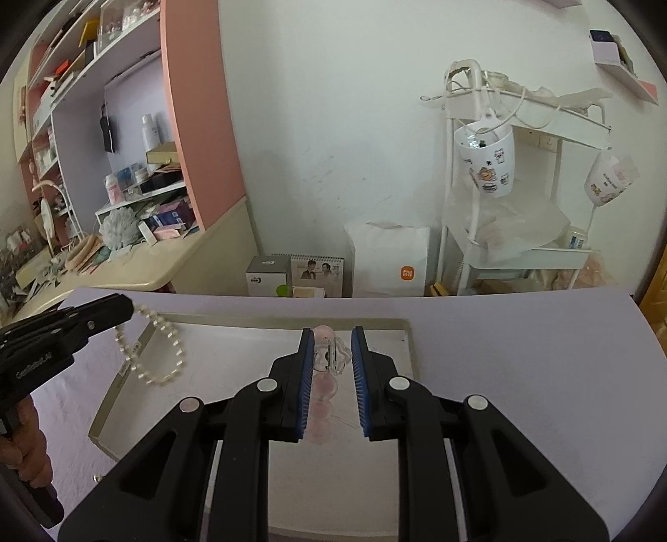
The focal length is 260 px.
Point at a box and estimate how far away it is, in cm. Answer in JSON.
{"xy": [269, 273], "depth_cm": 54.7}
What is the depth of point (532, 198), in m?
0.370
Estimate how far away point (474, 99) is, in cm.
32.3
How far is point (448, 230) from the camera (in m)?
0.661
